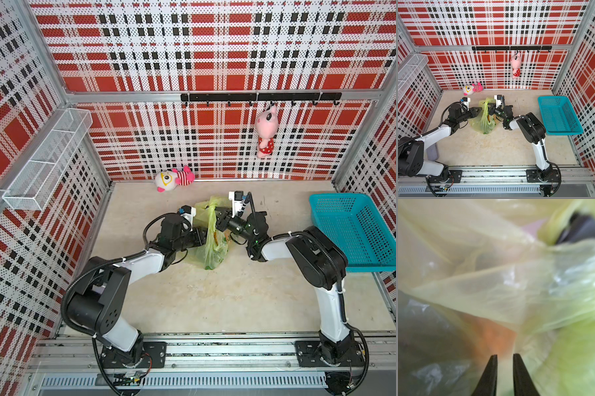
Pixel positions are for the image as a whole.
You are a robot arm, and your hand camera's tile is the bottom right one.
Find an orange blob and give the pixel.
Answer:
(497,336)

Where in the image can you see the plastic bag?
[499, 285]

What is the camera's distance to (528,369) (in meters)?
0.147

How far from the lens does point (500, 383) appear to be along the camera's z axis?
13.6cm

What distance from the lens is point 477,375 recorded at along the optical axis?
0.146 m

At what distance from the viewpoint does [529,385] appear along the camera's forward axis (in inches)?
2.46

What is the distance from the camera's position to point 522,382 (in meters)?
0.065

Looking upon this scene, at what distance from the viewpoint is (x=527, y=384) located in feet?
0.207

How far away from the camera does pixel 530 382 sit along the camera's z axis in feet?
0.212
